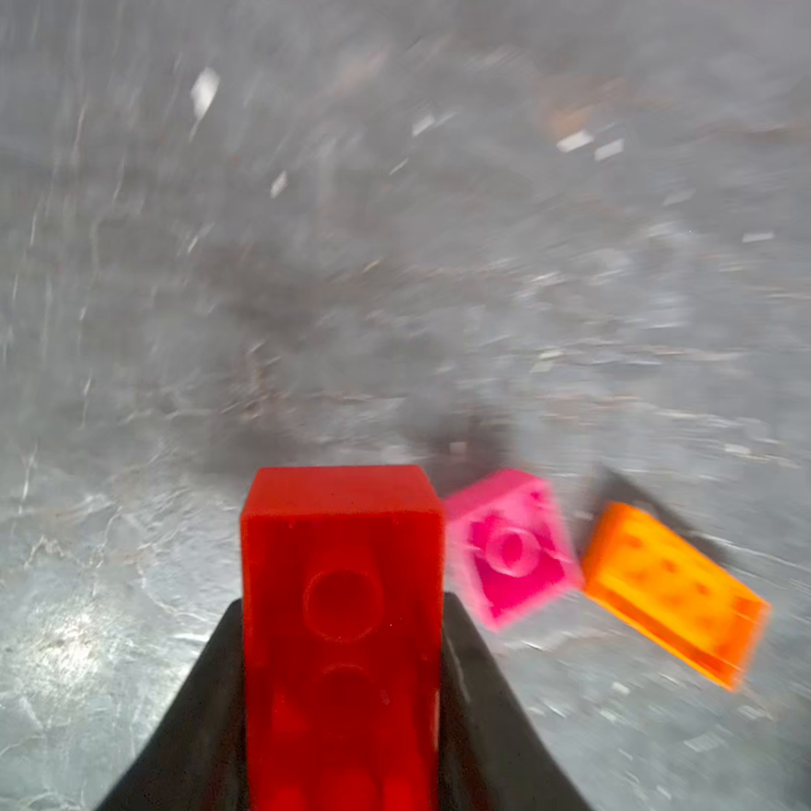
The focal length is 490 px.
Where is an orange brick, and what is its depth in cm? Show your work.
Position in the image: (649, 578)
Edges: (593, 538), (752, 646)
Size in the image = sqrt((752 - 593)**2 + (646 - 538)**2) = 192 px
Actual size ~ 6.6 cm
Distance from the camera = focal length * actual size / size in the image = 490 * 6.6 / 192 = 16.8 cm
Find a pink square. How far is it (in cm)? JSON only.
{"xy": [508, 542], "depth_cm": 14.7}
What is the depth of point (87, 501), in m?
0.14
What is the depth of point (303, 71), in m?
0.16
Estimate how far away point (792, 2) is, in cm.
19.7
